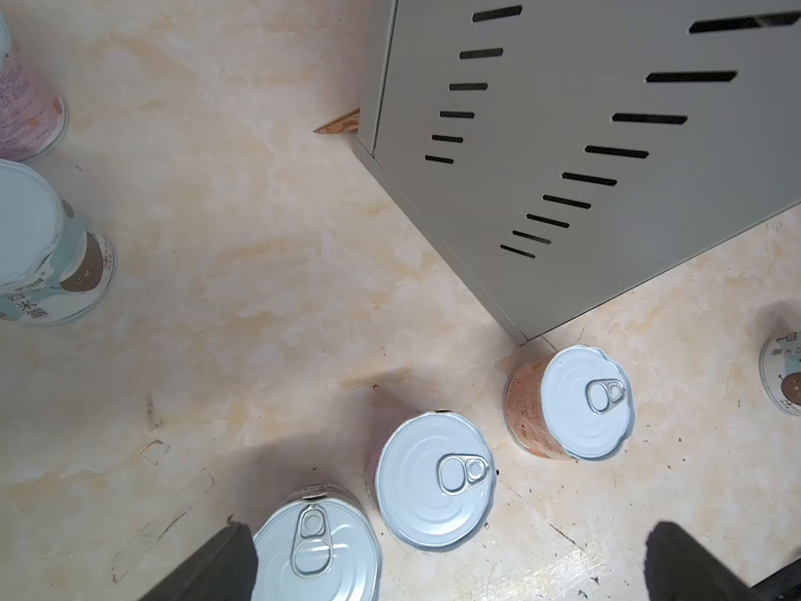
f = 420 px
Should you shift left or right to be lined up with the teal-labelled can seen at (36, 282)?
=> My answer: left.
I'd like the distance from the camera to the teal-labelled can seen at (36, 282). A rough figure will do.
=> The camera is 23 cm from the teal-labelled can seen at (36, 282).
